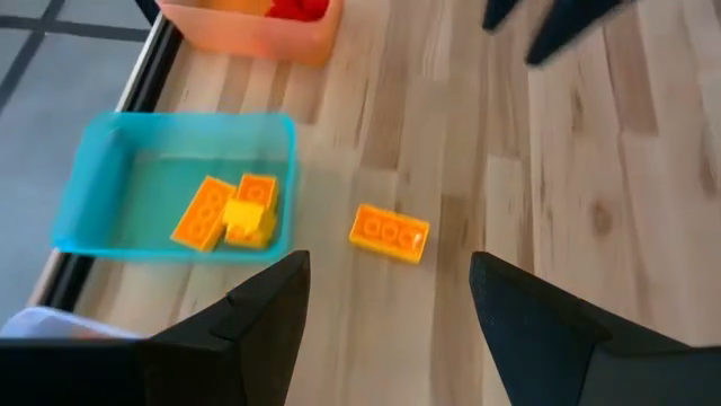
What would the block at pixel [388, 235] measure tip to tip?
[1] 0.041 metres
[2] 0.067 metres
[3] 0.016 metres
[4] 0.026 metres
2
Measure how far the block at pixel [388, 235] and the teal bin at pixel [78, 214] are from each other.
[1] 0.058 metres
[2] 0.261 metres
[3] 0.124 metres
2
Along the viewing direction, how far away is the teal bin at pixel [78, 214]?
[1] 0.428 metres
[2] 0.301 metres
2
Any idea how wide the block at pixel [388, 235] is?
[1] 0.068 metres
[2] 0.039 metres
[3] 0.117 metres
2
